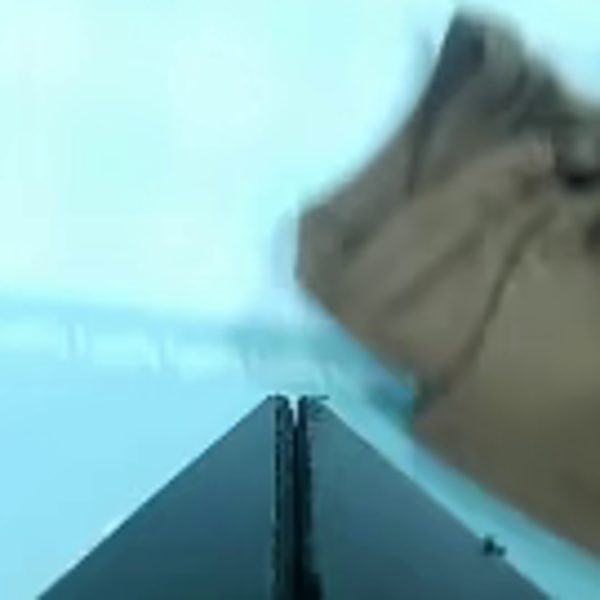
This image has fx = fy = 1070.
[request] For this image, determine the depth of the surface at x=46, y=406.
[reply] 0.39 m
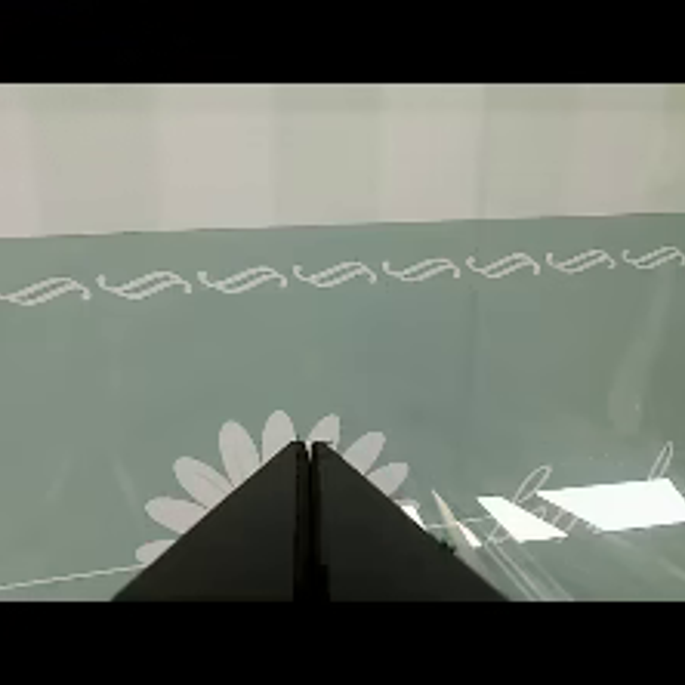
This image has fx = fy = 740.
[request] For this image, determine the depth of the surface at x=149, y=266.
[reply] 0.26 m
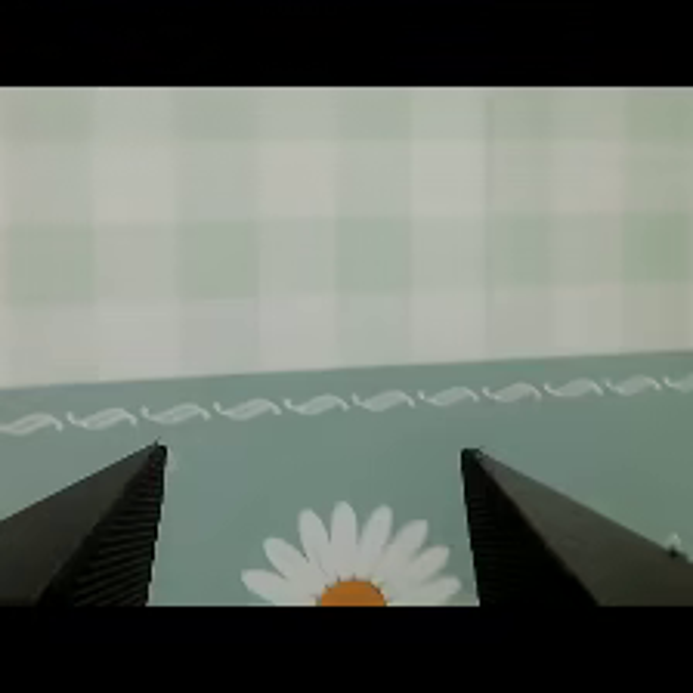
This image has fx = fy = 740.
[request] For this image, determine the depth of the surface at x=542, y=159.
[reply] 0.39 m
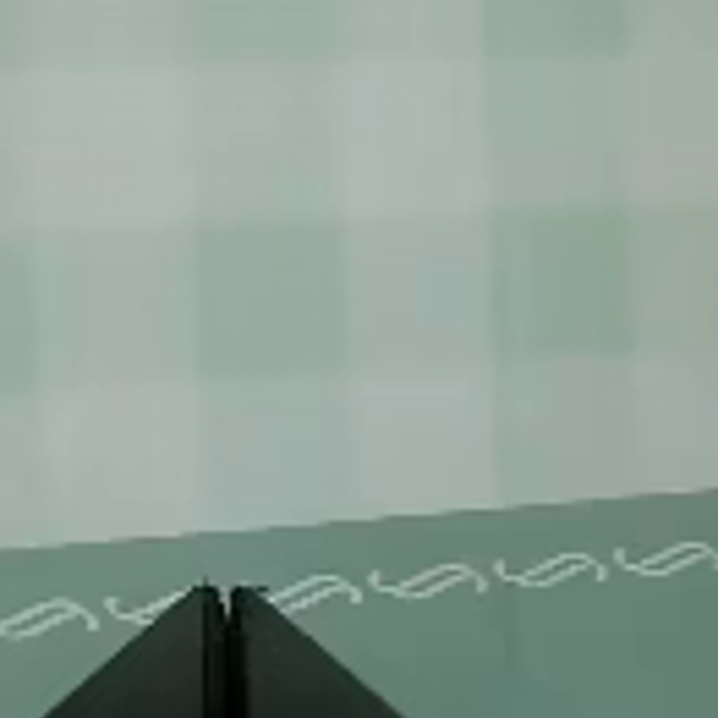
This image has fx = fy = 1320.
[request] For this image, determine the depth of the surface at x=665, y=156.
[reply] 0.36 m
